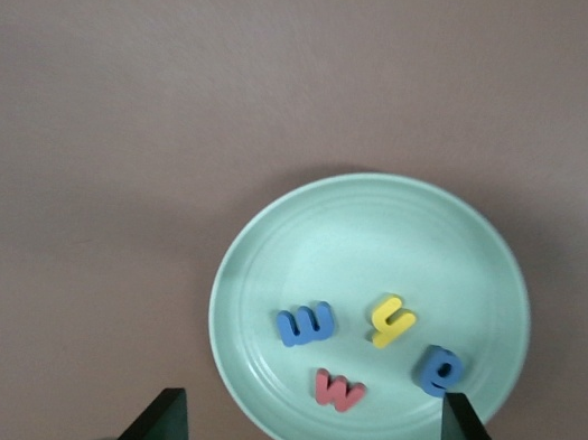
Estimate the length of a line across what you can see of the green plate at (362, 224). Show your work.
Actual size: about 19.8 cm
Opposite edges: (239, 407), (497, 231)
Apparent size = sqrt((497 - 239)^2 + (407 - 231)^2) = 312 px
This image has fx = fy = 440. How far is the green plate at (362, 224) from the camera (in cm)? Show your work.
Distance from the camera = focal length * actual size / apparent size = 440 * 19.8 / 312 = 27.9 cm
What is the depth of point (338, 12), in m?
0.251
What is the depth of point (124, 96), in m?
0.266
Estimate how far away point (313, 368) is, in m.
0.304
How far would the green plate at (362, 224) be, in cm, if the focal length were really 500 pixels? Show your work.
Distance from the camera = focal length * actual size / apparent size = 500 * 19.8 / 312 = 31.7 cm
